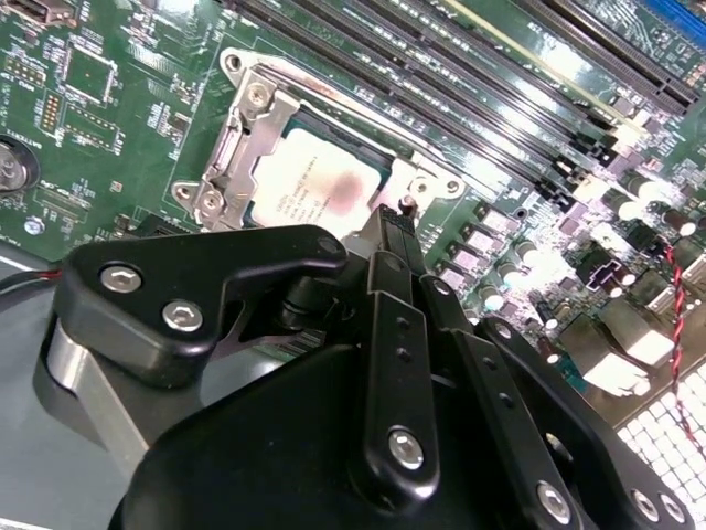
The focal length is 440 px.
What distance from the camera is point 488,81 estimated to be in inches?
6.06

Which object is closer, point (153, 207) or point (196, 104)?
point (196, 104)

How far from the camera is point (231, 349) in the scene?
10.2 cm

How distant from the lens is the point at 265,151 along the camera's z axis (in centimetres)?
16.2

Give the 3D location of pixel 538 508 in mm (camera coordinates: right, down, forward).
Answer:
(27, 35, 62)

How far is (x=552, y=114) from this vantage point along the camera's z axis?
6.26 inches

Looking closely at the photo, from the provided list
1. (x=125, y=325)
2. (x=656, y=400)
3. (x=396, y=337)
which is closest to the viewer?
(x=125, y=325)

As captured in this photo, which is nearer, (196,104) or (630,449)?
(630,449)

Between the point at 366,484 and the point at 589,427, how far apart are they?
6.0 centimetres

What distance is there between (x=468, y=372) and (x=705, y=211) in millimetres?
158

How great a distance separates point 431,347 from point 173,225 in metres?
0.131

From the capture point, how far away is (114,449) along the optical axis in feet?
0.224

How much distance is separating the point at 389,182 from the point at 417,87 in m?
0.035

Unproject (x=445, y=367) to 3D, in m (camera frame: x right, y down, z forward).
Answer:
(0.021, 0.023, 0.097)

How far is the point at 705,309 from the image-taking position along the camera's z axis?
0.179m

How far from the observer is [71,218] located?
0.609ft

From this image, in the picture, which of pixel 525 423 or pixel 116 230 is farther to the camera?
pixel 116 230

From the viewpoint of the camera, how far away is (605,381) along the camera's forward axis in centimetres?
18.8

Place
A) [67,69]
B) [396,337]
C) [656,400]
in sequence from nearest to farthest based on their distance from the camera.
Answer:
1. [396,337]
2. [67,69]
3. [656,400]

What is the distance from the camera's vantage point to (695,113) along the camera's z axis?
160mm

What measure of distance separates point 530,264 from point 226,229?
0.419 feet

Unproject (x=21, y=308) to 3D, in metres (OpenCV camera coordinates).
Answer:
(-0.134, 0.019, 0.175)

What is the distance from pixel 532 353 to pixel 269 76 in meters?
0.124
